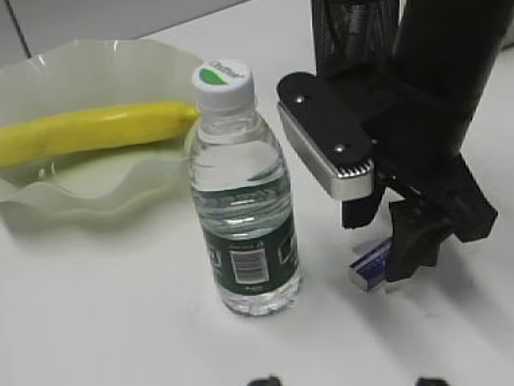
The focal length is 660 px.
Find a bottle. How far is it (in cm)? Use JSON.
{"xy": [240, 175], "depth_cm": 36.4}
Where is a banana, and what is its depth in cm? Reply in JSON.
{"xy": [98, 128], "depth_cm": 54.3}
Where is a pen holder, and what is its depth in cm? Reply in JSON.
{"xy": [355, 30], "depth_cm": 56.5}
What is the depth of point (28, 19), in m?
0.640
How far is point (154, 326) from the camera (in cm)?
44.5
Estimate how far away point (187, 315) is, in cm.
45.0
